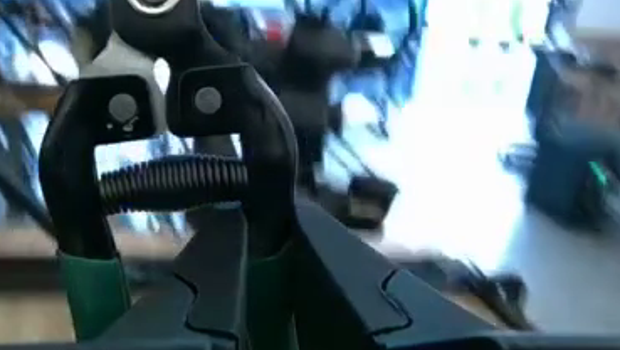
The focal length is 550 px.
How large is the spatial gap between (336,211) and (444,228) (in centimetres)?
282.2

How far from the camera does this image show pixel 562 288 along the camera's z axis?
2.75 m

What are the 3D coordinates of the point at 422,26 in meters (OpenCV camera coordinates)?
(0.851, -1.152, 4.339)

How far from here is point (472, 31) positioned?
4.43 meters

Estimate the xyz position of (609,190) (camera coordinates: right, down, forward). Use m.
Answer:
(1.710, 0.083, 3.482)

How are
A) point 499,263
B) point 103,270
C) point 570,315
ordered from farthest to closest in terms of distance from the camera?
point 499,263
point 570,315
point 103,270

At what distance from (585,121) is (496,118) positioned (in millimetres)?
870

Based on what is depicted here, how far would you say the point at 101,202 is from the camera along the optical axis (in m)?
0.10

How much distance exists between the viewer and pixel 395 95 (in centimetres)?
447.9

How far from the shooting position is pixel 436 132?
4.64m

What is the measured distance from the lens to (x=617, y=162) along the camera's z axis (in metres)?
3.44

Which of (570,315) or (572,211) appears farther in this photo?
(572,211)

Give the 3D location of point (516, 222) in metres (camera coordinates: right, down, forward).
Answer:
(1.188, 0.272, 3.453)

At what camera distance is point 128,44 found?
103 mm

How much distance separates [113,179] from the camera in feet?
0.33

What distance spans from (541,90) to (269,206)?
454.2 centimetres

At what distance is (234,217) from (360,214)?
386 millimetres

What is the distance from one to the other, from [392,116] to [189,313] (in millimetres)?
4549

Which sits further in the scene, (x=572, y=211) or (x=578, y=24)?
(x=578, y=24)

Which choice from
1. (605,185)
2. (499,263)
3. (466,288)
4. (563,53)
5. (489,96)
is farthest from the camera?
(489,96)

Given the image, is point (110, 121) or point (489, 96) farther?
point (489, 96)

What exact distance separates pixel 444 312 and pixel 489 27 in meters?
4.72

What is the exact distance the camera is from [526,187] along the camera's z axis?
3.84 meters
